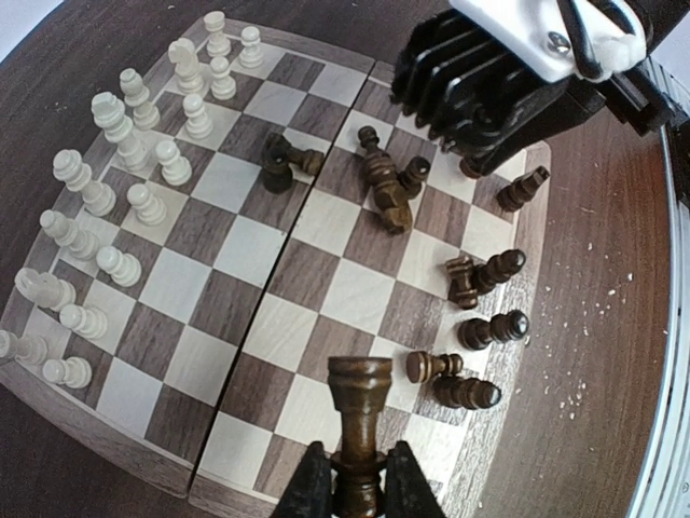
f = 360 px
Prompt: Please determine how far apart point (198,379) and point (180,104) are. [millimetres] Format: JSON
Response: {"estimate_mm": 162}

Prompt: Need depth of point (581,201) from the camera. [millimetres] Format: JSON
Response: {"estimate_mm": 258}

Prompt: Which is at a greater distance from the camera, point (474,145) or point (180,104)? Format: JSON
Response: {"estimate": "point (180,104)"}

